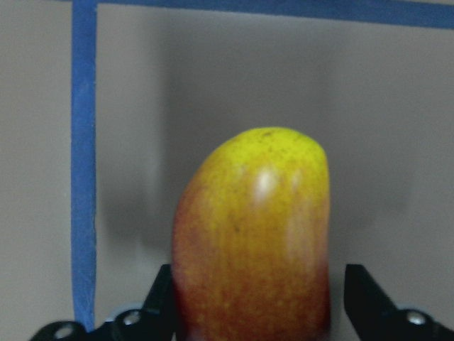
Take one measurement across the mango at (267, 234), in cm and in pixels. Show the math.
Real span ~ 6.2 cm
Endpoints: (173, 234), (327, 234)
Span in the image = 327 - 173 = 154 px
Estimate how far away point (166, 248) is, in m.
0.18
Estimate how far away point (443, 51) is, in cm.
15.4
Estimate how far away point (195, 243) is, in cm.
12.6
